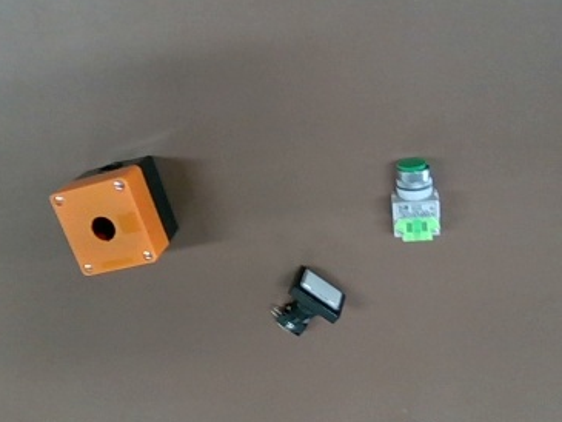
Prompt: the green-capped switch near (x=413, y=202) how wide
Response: 3.8 centimetres

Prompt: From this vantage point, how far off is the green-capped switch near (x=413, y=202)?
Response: 47.9 centimetres

